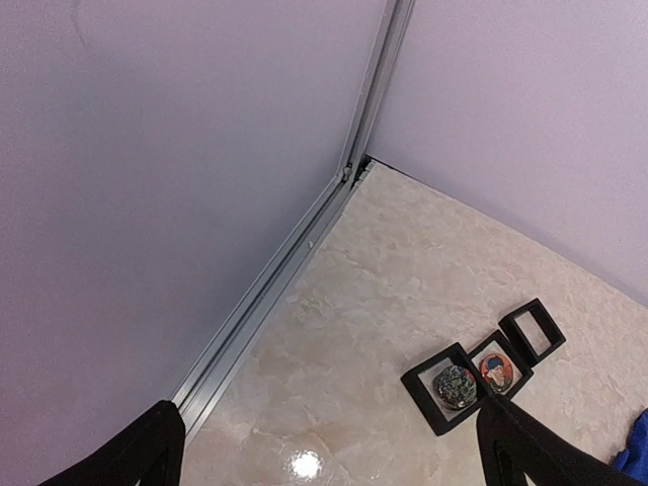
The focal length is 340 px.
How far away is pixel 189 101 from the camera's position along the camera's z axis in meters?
0.155

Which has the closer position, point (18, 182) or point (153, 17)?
point (18, 182)

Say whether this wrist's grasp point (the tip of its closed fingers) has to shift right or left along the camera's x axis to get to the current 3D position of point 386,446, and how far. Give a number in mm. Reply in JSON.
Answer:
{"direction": "right", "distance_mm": 54}

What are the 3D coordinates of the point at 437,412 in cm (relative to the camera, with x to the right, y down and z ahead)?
(10.1, 15.4, 27.7)

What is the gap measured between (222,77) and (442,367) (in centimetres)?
30.9

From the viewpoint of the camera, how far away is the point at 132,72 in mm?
112

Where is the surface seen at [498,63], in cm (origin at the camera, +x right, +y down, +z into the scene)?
(23.0, -23.0, 38.5)

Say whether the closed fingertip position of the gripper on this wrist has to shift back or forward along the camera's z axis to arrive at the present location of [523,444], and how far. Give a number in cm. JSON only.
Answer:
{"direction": "back", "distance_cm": 3.1}

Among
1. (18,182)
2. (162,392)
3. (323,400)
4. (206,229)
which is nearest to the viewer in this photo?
(18,182)

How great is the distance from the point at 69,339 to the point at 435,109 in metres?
0.499

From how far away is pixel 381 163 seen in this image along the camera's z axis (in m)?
0.573

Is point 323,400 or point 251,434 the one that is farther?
point 323,400

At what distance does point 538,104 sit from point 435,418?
1.333 feet

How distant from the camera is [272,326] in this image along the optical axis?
328 millimetres

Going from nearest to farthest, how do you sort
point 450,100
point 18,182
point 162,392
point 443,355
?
point 18,182 → point 162,392 → point 443,355 → point 450,100

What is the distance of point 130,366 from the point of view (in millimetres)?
199

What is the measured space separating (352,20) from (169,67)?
24.2 centimetres

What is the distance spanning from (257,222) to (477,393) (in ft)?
0.887

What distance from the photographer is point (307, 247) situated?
0.406 m

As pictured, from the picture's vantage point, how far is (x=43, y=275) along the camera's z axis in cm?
10.9

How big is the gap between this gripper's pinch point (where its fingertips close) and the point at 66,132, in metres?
0.126

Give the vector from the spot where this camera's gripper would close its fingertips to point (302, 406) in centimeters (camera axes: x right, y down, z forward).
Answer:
(-1.8, 9.1, 18.8)

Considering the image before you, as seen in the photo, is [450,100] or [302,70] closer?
[302,70]

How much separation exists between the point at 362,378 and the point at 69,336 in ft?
0.816

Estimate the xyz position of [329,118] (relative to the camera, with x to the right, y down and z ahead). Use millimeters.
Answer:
(7, -137, 389)

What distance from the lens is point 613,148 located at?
1.207 ft

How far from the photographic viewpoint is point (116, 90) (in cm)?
10.9
